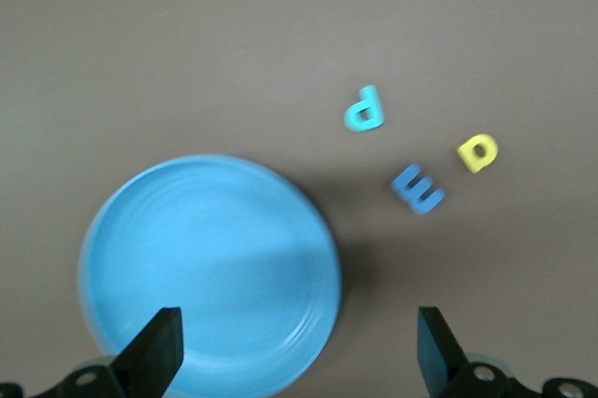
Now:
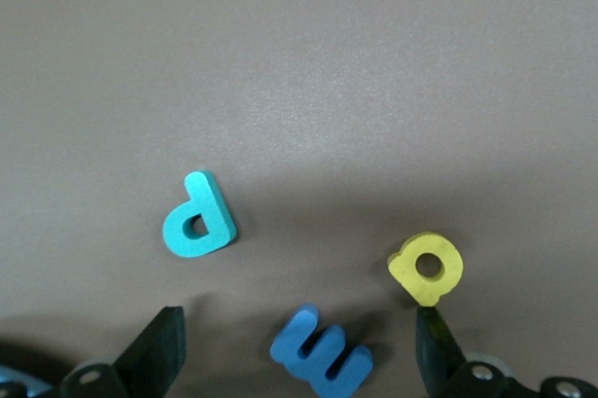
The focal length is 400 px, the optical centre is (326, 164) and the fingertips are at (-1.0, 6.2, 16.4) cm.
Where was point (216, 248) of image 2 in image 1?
[372, 127]
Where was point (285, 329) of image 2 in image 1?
[403, 172]
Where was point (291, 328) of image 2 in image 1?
[406, 172]
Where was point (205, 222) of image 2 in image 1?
[368, 113]
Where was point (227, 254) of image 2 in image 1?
[376, 132]
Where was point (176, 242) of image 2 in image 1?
[351, 122]
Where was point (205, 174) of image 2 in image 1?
[372, 87]
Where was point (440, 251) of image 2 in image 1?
[486, 143]
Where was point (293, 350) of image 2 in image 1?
[404, 184]
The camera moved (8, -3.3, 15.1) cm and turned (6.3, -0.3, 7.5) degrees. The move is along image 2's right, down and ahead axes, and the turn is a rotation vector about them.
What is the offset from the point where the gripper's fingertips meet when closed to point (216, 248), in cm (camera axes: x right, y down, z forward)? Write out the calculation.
Same point in image 1: (372, 127)
Lens distortion: small
Corrected for the turn = (372, 127) rotated by (-6.3, 0.3, -7.5) degrees = (372, 165)
Parallax in x = 372 - 216 = 156 px
Pixels from centre = 372 - 326 = 46 px
Depth = (focal length · move right - pixels from centre · move ahead) / parallax = (400 · 8 - 46 · 15.1) / 156 = (3200 - 694.6) / 156 = 2505.4 / 156 = 16.1 cm
Right of the camera = (x - centre x) · depth / focal length = (216 - 326) · 16.1 / 400 = -4.4 cm
Down from the camera = (y - centre y) · depth / focal length = (248 - 164) · 16.1 / 400 = 3.4 cm
Offset = (right, down, depth) - fingertips = (-4.4, 3.4, 16.1) - (-1.0, 6.2, 16.4) = (-3.4, -2.8, -0.3) cm
Would closing now pinch that exact spot? no
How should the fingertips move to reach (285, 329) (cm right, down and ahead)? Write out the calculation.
Same point in image 1: (403, 172)
Lens distortion: small
Corrected for the turn = (403, 172) rotated by (-6.3, 0.3, -7.5) degrees = (409, 206)
Parallax in x = 409 - 285 = 124 px
Pixels from centre = 409 - 326 = 83 px
Depth = (focal length · move right - pixels from centre · move ahead) / parallax = (400 · 8 - 83 · 15.1) / 124 = (3200 - 1253.3) / 124 = 1946.7 / 124 = 15.7 cm
Right of the camera = (x - centre x) · depth / focal length = (285 - 326) · 15.7 / 400 = -1.6 cm
Down from the camera = (y - centre y) · depth / focal length = (329 - 164) · 15.7 / 400 = 6.5 cm
Offset = (right, down, depth) - fingertips = (-1.6, 6.5, 15.7) - (-1.0, 6.2, 16.4) = (-0.6, 0.3, -0.7) cm
Would closing now pinch that exact spot? yes
